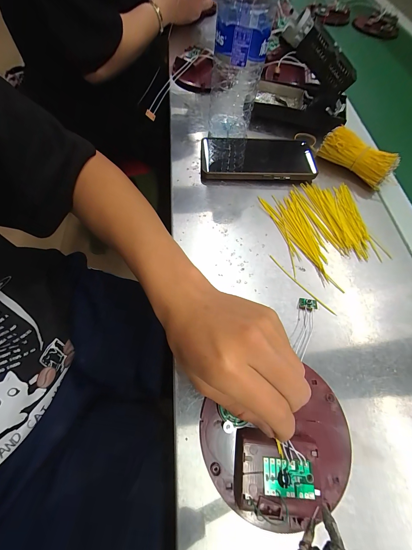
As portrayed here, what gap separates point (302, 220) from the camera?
299 mm

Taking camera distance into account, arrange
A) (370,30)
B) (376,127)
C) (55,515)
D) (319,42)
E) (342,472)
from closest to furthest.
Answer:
(342,472)
(55,515)
(319,42)
(376,127)
(370,30)

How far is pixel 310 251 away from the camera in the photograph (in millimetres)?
278

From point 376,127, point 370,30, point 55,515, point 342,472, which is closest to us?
point 342,472

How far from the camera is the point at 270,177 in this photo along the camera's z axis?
1.054ft

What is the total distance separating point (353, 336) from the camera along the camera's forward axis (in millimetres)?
237

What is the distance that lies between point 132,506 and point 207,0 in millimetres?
858

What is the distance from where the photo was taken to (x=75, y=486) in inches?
10.15

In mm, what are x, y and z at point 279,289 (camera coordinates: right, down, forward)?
(81, 16, 256)

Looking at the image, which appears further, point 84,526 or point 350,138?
point 350,138

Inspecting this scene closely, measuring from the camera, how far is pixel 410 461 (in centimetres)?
19.4

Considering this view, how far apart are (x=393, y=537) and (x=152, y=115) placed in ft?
1.994

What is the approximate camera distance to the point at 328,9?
557 millimetres

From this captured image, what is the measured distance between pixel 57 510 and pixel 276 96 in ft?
2.105

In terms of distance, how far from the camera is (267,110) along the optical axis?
1.240ft

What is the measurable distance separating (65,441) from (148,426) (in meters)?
0.096

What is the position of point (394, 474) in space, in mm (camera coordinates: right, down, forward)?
(153, 162, 190)

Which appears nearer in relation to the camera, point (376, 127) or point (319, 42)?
point (319, 42)

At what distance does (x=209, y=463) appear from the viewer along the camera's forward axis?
18.5 centimetres

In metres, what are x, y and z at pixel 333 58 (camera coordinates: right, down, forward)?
(0.168, -0.285, 0.306)

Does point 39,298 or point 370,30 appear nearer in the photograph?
point 39,298

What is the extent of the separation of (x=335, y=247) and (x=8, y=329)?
0.404m

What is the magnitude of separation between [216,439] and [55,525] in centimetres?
21.1
